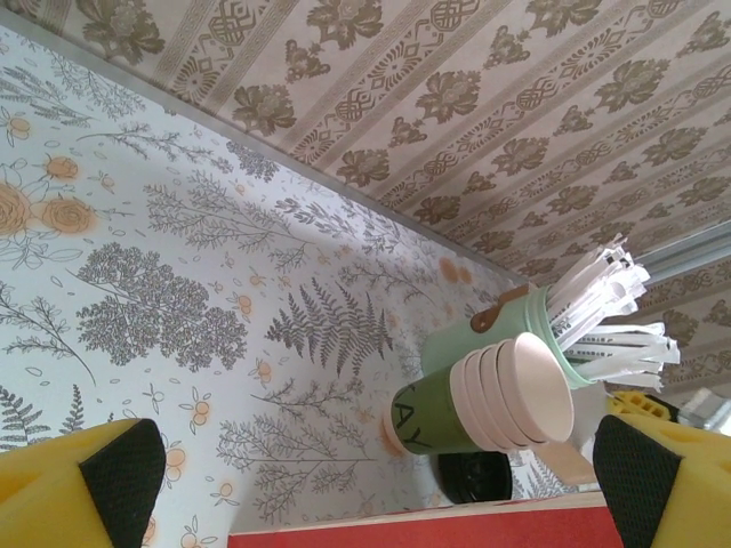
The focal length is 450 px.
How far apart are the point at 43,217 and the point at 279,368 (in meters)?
0.203

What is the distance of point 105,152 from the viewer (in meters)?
0.349

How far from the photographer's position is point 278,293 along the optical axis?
40.9 centimetres

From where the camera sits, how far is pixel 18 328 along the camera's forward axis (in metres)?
0.264

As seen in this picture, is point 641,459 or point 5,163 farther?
point 5,163

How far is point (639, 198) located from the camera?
0.648 metres

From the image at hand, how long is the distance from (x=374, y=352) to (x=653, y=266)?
0.612 m

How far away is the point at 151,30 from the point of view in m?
0.387

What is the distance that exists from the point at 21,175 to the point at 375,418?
34.4 centimetres

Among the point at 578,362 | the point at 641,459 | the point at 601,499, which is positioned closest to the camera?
the point at 641,459

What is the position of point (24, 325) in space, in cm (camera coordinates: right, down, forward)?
(-20.9, 3.1, 26.7)

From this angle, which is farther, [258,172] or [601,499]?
[258,172]

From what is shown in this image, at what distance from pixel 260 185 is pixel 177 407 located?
0.763ft

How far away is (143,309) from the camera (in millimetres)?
320

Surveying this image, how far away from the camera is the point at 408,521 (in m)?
0.194

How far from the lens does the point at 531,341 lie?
0.369 m

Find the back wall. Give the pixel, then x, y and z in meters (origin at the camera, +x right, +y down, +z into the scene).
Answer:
(457, 91), at (0.093, -0.193, 0.466)

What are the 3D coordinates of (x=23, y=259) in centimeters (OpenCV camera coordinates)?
(-22.1, -1.0, 28.1)
